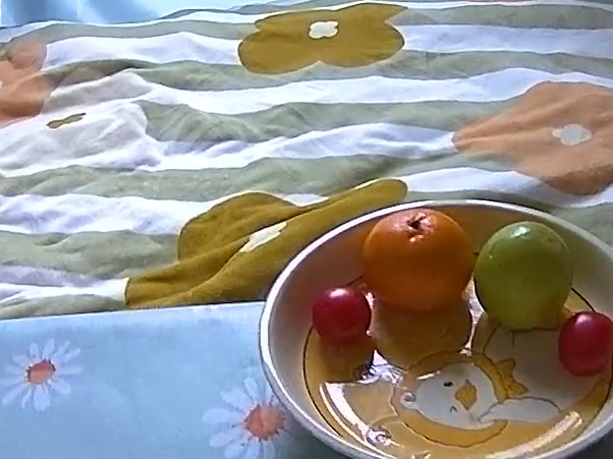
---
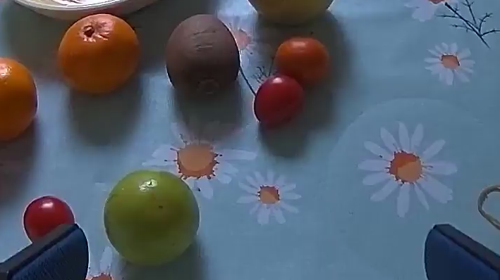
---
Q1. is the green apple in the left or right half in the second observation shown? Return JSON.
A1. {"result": "left"}

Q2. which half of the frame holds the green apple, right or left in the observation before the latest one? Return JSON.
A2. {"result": "right"}

